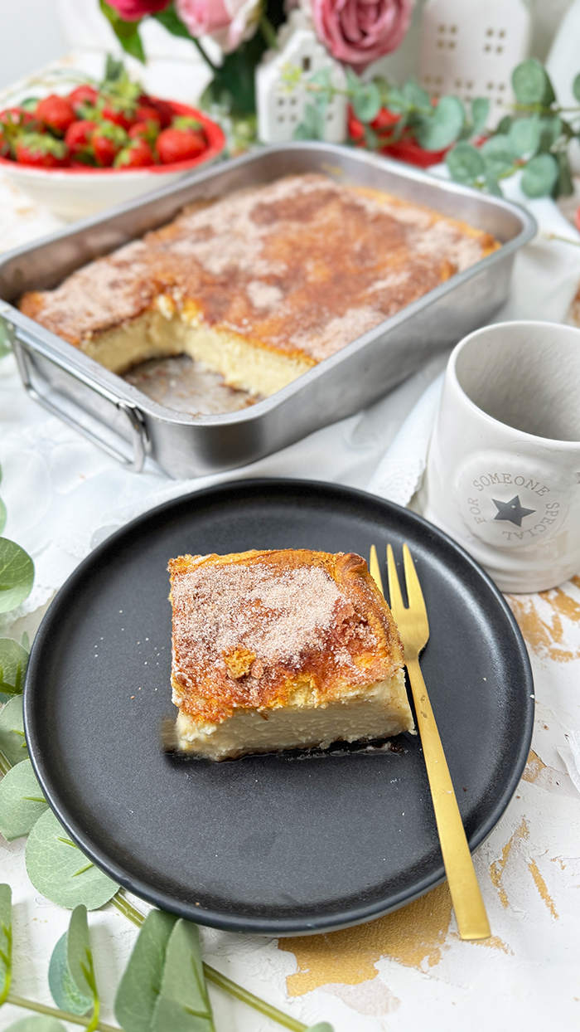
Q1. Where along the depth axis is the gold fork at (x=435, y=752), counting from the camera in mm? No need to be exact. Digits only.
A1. 407

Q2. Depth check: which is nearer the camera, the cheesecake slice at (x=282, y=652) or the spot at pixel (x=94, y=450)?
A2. cheesecake slice at (x=282, y=652)

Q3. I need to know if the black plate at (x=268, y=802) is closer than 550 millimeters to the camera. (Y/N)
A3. Y

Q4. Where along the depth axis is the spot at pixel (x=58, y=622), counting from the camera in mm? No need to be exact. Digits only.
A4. 452

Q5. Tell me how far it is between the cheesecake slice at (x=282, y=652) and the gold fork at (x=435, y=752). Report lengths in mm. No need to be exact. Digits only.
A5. 75

